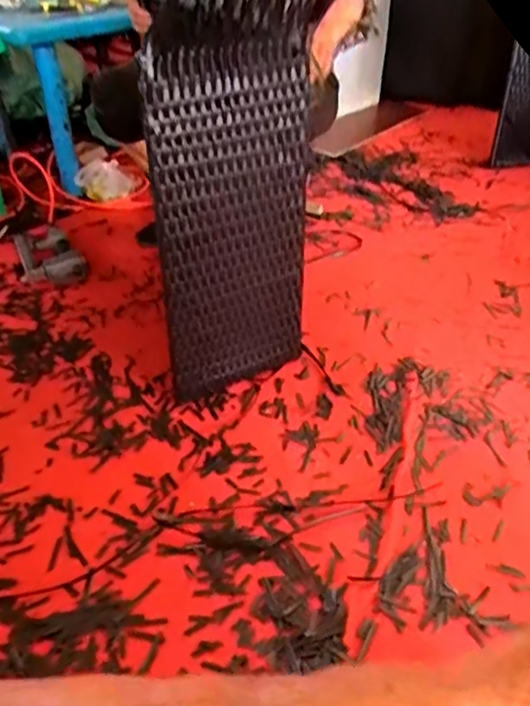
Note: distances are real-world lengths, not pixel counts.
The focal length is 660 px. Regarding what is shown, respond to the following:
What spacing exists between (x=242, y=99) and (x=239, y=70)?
0.136 feet

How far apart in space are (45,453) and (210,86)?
0.673 meters

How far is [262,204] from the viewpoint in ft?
3.831

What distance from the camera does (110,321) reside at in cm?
154.9

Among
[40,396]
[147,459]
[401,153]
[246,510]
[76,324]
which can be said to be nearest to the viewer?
[246,510]

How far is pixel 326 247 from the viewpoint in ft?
6.096

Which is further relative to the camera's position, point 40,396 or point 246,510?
point 40,396

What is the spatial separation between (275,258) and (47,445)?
0.540m

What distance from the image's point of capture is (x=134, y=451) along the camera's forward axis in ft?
3.953

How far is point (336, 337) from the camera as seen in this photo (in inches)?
58.26

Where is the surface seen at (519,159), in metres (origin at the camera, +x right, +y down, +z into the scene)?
(0.886, -0.667, 2.366)

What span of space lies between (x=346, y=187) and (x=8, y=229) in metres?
1.037

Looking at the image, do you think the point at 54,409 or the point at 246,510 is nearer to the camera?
the point at 246,510

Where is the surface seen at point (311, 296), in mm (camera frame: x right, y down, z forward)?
(113, -134, 1628)

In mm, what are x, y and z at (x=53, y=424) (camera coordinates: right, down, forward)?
(-400, 135, 1251)

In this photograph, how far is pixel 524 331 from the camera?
4.941 ft

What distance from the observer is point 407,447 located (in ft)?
3.892

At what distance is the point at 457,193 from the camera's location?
213.1cm

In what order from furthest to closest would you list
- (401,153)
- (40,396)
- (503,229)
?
(401,153), (503,229), (40,396)

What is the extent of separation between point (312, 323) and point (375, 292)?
230 millimetres

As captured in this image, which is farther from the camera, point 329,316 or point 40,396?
point 329,316

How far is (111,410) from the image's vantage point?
1.299m

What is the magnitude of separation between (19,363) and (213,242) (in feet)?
1.846
